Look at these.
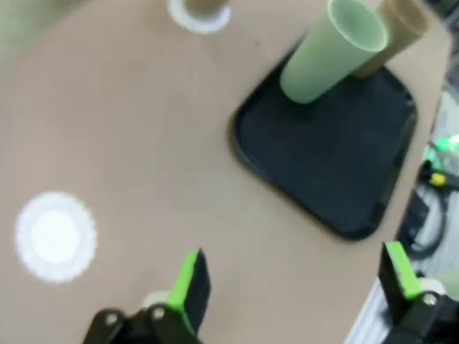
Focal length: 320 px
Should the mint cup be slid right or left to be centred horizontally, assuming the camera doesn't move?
Left.
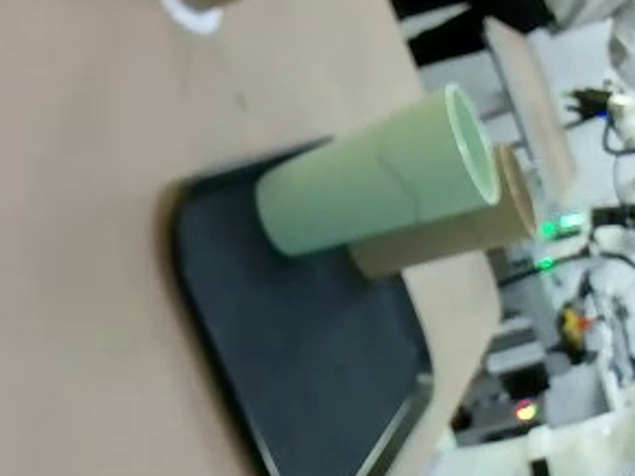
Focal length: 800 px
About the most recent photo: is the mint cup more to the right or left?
Right.
